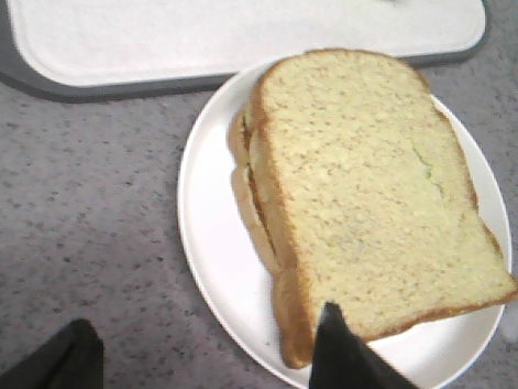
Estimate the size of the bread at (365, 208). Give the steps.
Real size ≈ 13.9 cm
Opposite edges: (315, 50), (404, 330)
Size in pixels = √((404 - 315)² + (330 - 50)²) = 294 px
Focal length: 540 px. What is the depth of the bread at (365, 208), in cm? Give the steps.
Distance from the camera = focal length × real size / size in pixels = 540 × 13.9 / 294 = 25.5 cm
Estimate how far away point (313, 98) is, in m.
0.257
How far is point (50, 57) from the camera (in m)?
0.258
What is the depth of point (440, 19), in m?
0.349
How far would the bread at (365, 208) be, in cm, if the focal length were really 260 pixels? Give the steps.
Distance from the camera = focal length × real size / size in pixels = 260 × 13.9 / 294 = 12.3 cm
